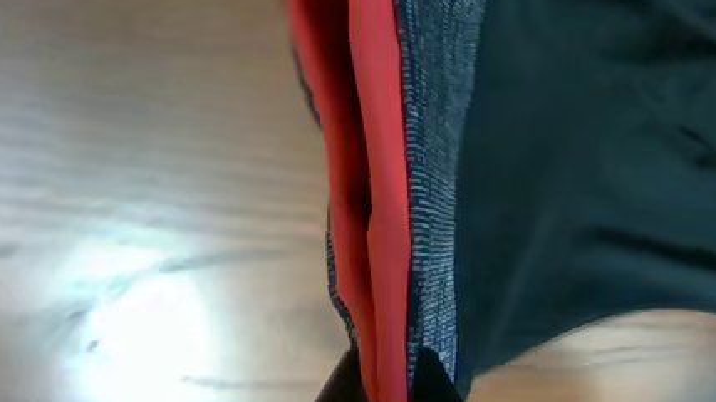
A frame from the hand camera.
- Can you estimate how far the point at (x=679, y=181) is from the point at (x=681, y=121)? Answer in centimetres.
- roughly 4.4 cm
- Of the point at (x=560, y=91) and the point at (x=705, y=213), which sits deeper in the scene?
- the point at (x=705, y=213)
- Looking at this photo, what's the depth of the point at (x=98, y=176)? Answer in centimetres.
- roughly 20.4 cm
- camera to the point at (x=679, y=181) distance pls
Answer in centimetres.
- roughly 35.7 cm
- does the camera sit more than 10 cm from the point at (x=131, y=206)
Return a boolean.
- true
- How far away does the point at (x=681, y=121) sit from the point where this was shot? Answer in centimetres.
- roughly 33.7 cm
